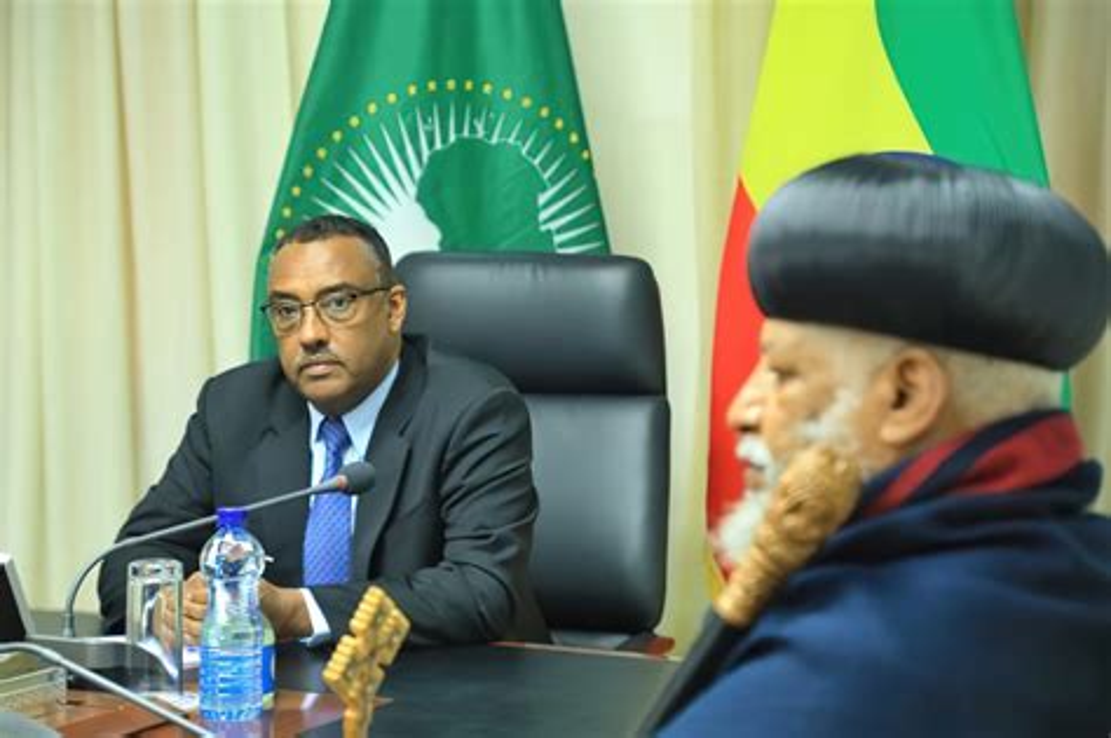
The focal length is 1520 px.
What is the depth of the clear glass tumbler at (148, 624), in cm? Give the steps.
Endpoints: (153, 558), (153, 691)
True size ≈ 18.6 cm
Size in the image = 691 - 558 = 133 px
Depth = focal length × true size / size in the image = 1520 × 18.6 / 133 = 212.6 cm
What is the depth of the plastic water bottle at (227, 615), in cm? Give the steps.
Endpoints: (232, 508), (231, 723)
True size ≈ 28.1 cm
Size in the image = √((232 - 231)² + (723 - 508)²) = 215 px
Depth = focal length × true size / size in the image = 1520 × 28.1 / 215 = 198.7 cm
